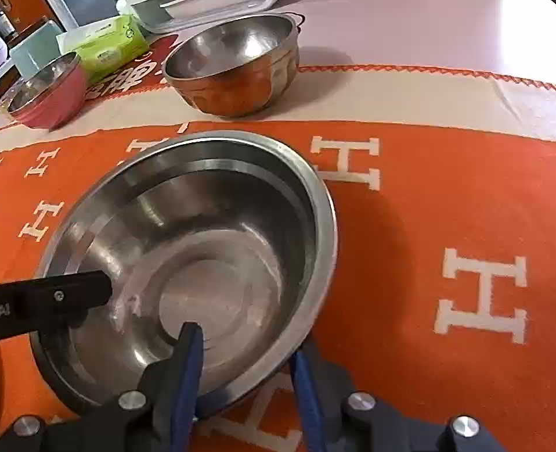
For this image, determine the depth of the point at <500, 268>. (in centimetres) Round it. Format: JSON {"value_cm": 15}
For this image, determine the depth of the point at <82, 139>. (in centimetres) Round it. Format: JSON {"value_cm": 34}
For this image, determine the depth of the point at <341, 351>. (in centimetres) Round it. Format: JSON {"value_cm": 15}
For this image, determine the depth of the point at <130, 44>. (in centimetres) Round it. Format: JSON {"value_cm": 44}
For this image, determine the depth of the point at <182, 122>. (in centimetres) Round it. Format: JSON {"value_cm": 30}
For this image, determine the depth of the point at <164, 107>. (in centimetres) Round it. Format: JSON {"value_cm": 33}
